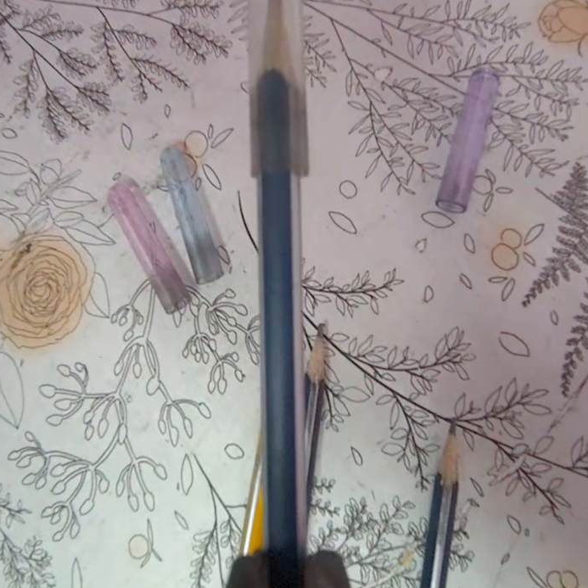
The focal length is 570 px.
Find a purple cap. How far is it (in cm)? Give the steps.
Location: (483, 85)
Endpoints: (448, 211), (489, 69)
Size in pixels = √((489 - 448)² + (211 - 69)²) = 148 px
True size ≈ 4.8 cm
Distance = focal length · true size / size in pixels = 570 · 4.8 / 148 = 18.5 cm
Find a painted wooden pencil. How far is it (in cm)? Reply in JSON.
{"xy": [443, 502], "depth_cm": 17.1}
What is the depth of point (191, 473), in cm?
18.7
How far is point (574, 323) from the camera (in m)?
0.183
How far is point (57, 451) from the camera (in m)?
0.193
